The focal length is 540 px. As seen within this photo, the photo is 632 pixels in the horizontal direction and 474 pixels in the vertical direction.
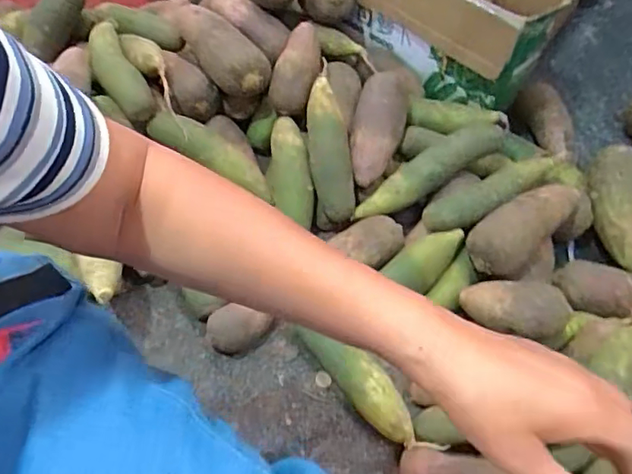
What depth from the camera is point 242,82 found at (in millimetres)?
789

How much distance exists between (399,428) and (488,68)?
1.701 feet

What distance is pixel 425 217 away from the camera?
0.749 metres

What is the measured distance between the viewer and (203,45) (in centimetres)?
82.1

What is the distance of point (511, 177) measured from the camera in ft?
2.462

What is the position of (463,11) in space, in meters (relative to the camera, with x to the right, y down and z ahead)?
(0.205, -0.312, 0.752)

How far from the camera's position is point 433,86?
881mm

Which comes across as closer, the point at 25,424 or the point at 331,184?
the point at 25,424

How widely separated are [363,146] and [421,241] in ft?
0.548

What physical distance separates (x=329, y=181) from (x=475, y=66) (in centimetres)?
28.3

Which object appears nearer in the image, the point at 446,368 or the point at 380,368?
the point at 446,368

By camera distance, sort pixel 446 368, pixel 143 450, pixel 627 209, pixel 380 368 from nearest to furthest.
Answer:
pixel 143 450
pixel 446 368
pixel 380 368
pixel 627 209

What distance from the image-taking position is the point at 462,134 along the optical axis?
794 millimetres

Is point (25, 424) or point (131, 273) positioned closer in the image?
point (25, 424)

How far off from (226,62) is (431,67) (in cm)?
32.1

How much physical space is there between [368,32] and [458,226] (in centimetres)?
38.4

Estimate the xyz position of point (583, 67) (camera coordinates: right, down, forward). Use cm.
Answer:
(50.4, -32.1, 102.6)

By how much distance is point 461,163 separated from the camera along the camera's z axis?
0.780 m

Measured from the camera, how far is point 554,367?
0.909ft

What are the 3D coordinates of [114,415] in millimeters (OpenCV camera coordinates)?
(-97, 86, 262)

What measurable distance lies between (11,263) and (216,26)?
53.7cm

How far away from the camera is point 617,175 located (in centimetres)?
77.9

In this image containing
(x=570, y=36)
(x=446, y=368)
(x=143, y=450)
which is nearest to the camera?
(x=143, y=450)
